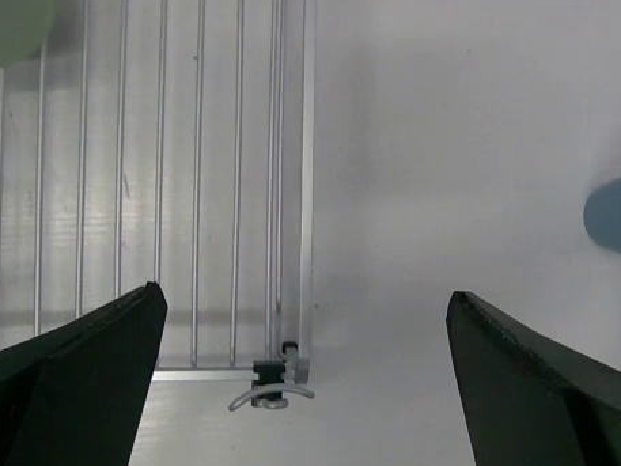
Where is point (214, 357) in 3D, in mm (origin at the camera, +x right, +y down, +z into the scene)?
(-69, 90, 383)

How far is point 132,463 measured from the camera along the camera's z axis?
1.225 feet

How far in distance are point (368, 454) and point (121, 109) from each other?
1.020 feet

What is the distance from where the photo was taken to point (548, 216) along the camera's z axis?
0.427m

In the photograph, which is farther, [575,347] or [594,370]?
[575,347]

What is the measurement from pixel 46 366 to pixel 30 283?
0.311 metres

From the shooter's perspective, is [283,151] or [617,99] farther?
[617,99]

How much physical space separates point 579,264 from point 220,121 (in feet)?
1.013

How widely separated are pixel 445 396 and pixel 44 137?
13.73 inches

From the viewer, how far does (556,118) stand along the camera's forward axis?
43.0 cm

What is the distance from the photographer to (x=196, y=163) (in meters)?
0.383

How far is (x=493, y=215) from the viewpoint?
41.9 centimetres

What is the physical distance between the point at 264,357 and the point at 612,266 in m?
0.296

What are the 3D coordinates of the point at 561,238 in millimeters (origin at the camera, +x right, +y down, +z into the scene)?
(206, 4, 428)

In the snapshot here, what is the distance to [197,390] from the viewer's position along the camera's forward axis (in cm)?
38.1

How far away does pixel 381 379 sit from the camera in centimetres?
40.2

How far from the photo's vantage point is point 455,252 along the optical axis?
41.4cm

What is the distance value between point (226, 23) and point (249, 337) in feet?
0.752

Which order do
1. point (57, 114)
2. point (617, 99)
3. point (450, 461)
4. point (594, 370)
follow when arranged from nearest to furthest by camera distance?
1. point (594, 370)
2. point (57, 114)
3. point (450, 461)
4. point (617, 99)

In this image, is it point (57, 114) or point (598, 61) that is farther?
point (598, 61)

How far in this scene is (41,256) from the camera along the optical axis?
0.367m

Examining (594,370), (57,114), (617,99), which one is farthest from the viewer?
(617,99)

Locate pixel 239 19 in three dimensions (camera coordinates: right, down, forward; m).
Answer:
(-0.051, -0.156, 0.390)
